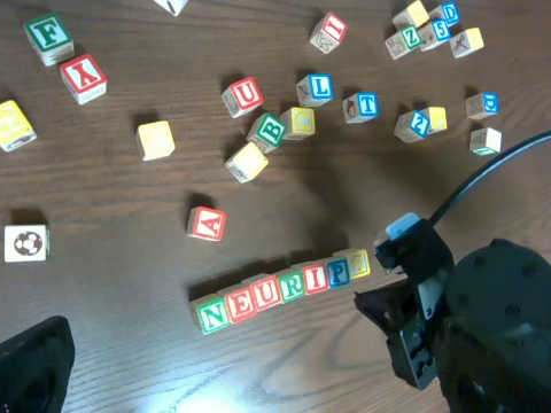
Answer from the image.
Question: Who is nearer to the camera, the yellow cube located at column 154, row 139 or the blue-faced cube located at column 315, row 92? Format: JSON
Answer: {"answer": "yellow cube"}

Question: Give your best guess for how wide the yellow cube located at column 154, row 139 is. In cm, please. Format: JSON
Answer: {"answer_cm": 3.2}

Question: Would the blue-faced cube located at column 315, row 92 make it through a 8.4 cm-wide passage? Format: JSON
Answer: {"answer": true}

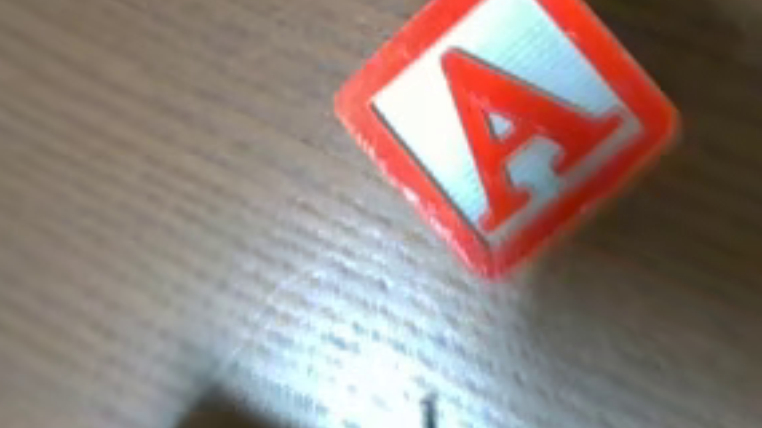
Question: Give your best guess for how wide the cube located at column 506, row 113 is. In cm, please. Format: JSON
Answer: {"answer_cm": 3.0}

